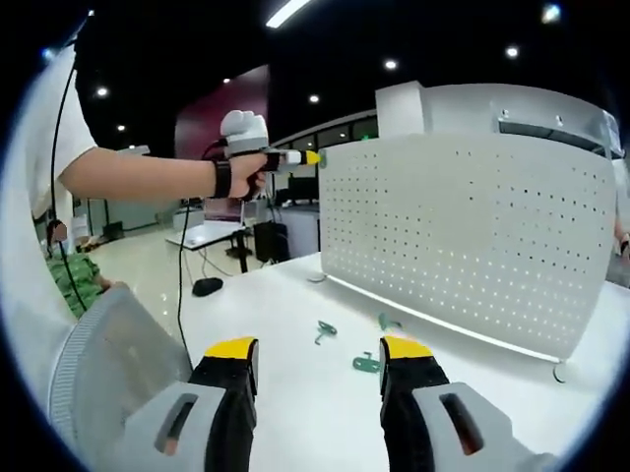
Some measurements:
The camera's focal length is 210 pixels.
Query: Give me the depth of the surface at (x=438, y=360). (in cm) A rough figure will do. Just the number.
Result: 26
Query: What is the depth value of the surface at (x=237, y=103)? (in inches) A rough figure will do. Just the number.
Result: 24
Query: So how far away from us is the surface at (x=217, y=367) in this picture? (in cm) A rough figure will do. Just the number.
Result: 7
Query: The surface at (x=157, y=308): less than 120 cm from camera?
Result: no
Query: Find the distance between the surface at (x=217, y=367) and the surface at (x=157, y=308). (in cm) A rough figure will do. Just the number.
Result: 235
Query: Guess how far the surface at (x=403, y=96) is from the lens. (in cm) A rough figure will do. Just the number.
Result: 213
